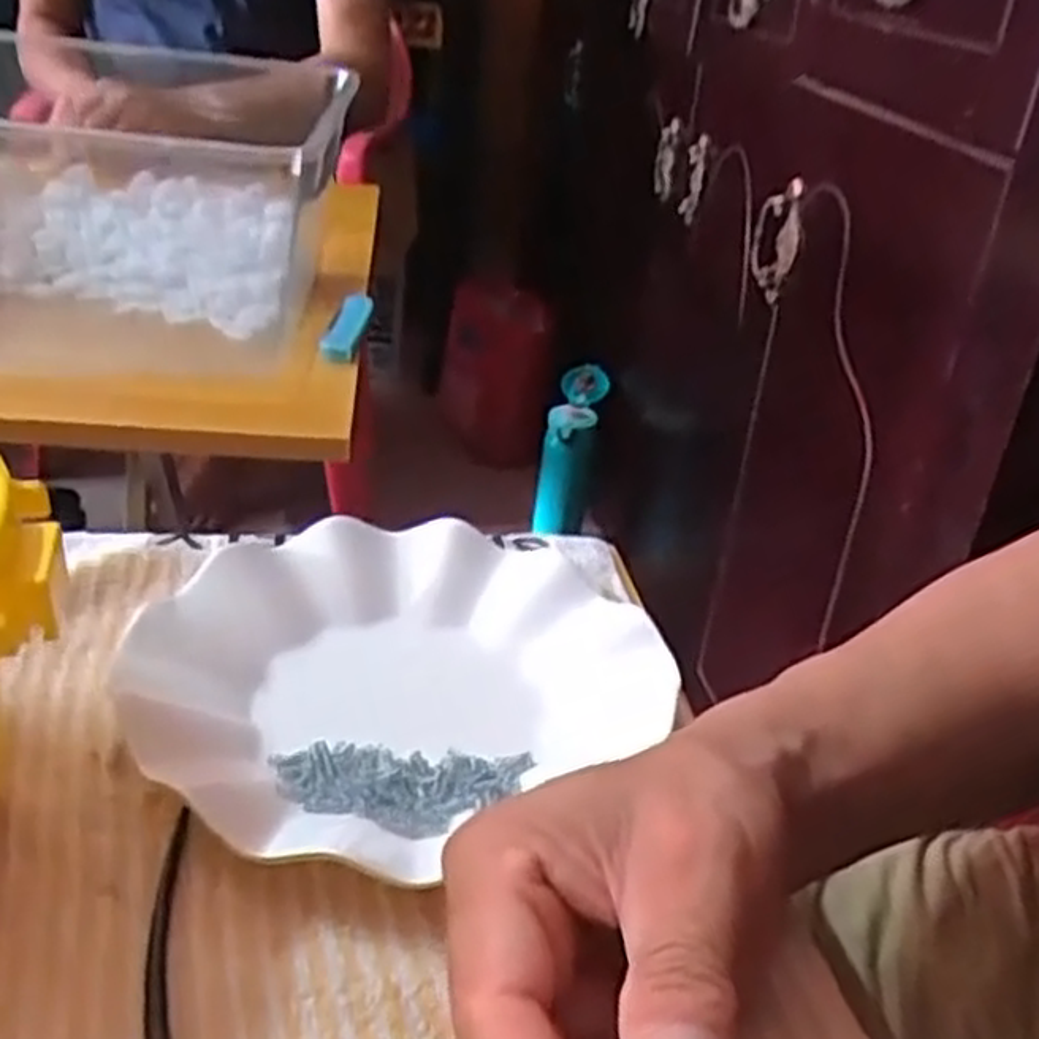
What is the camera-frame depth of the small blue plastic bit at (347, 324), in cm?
71.4
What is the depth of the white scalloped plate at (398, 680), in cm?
39.5
